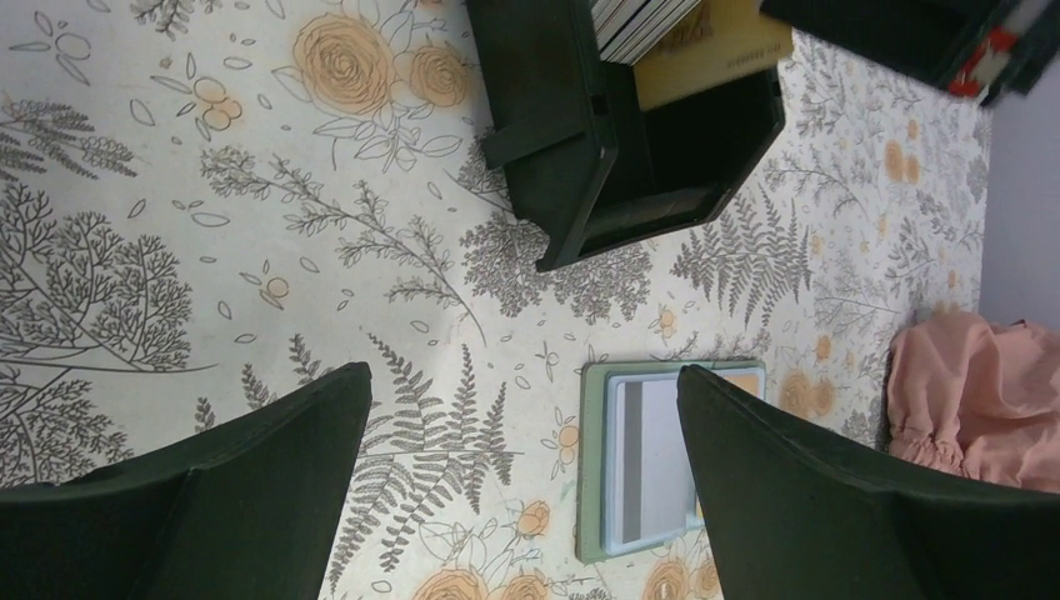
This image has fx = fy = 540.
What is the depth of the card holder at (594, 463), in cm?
30.6
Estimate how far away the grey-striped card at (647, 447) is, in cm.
30.0
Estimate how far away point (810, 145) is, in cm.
40.9
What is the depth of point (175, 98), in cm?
18.0
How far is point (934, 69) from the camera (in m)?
0.183
